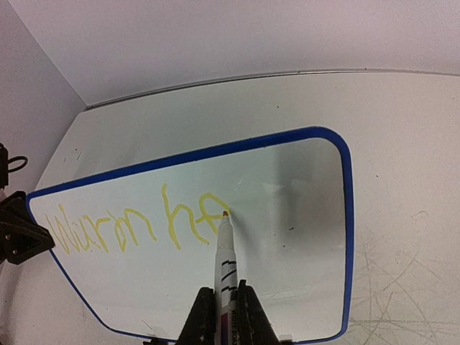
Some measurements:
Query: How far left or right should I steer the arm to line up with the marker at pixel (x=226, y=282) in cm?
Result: 0.2 centimeters left
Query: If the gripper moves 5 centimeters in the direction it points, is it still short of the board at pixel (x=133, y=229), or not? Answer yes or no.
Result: yes
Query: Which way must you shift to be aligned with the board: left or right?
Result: left
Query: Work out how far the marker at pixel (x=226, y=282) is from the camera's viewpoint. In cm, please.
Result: 9.0 centimeters
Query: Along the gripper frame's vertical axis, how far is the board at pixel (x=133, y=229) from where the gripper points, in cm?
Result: 3.6 centimeters down
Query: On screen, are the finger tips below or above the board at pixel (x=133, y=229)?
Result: below
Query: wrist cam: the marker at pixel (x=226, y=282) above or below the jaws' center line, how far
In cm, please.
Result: 0.9 centimeters up
